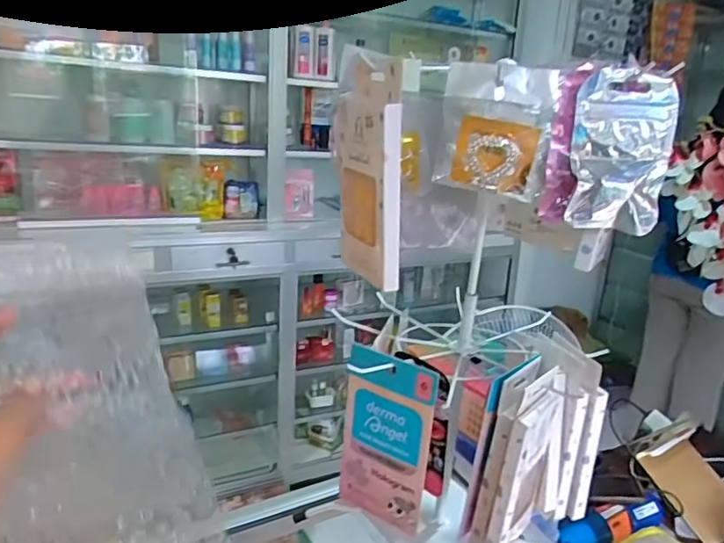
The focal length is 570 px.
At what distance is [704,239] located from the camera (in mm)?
1022

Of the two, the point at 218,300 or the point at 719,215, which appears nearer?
the point at 719,215

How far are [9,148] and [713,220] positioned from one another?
6.304ft

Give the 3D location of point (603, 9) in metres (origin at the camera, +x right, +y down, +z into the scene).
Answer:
(0.976, -1.061, 2.240)

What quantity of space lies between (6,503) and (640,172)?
0.409 meters

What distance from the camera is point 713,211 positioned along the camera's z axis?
0.991 metres

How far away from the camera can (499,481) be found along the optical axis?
1.347 ft

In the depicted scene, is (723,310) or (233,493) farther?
(233,493)

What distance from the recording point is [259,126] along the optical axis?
2088 millimetres

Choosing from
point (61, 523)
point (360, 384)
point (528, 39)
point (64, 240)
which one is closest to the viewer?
point (61, 523)

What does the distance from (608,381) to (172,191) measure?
81.98 inches

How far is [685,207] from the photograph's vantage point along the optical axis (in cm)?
106.7

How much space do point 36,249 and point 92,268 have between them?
0.148 m

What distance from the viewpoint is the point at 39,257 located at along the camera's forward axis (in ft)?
5.484

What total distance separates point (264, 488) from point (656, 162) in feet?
5.889

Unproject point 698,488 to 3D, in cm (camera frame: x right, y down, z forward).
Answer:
(58.0, 37.4, 94.2)

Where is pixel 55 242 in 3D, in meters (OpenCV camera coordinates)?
(-0.853, -0.082, 1.678)

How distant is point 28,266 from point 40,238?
0.085 meters

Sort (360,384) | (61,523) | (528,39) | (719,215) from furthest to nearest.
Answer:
(528,39) → (719,215) → (360,384) → (61,523)

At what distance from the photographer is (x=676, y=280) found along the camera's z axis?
202.8cm

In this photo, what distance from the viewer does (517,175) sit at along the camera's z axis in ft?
1.055

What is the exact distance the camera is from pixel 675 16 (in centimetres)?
233.1

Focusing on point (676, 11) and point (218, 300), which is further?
point (676, 11)
